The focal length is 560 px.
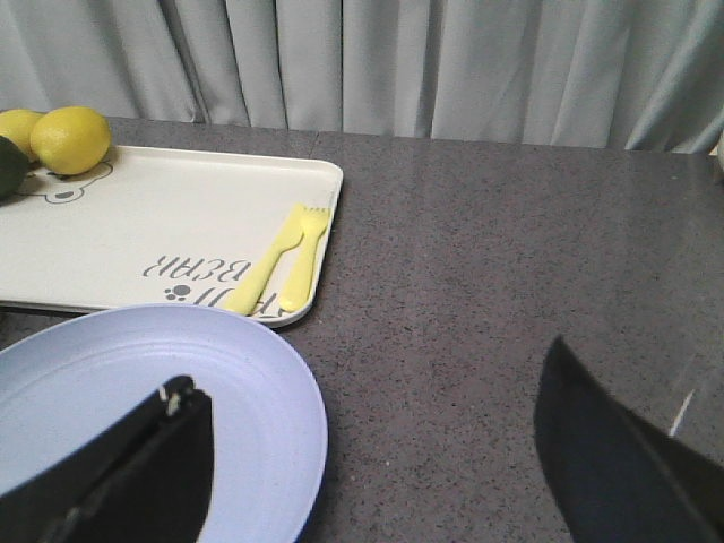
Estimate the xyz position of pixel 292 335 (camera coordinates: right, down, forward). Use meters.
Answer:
(-0.048, 0.056, 0.407)

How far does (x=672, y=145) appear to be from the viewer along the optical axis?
0.69m

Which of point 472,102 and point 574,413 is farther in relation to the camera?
point 472,102

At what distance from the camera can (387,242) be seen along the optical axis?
50.7 cm

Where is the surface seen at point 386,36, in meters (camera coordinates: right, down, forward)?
(0.032, -0.254, 0.642)

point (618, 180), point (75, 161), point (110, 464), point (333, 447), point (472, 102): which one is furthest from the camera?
point (472, 102)

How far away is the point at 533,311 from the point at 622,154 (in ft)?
1.11

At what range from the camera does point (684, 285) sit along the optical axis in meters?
0.47

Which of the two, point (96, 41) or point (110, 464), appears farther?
point (96, 41)

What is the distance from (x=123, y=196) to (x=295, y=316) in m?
0.26

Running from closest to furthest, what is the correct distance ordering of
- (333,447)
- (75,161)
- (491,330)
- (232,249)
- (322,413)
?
(322,413) < (333,447) < (491,330) < (232,249) < (75,161)

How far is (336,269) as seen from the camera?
0.47m

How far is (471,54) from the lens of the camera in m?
0.63

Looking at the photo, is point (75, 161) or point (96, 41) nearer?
point (75, 161)

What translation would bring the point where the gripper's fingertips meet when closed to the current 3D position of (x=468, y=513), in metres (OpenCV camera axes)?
(0.056, 0.104, 0.184)

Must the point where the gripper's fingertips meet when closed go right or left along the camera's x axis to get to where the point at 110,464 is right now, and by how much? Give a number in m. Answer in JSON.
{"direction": "left", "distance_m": 0.039}

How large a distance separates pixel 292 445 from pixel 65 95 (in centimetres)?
61.3

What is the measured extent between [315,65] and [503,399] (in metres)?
0.46

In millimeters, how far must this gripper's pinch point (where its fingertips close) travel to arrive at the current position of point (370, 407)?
247

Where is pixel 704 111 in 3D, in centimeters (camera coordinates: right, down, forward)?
(40.5, -17.2, 65.9)

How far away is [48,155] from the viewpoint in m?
0.54

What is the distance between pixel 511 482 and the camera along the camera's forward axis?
316 millimetres

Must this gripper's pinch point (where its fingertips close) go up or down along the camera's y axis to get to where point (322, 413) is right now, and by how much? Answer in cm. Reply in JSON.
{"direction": "down", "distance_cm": 5.4}

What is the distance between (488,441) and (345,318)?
13.9 centimetres

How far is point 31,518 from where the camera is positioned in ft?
0.22

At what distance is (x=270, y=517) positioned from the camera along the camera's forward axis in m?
0.28

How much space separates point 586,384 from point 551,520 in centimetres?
23.7
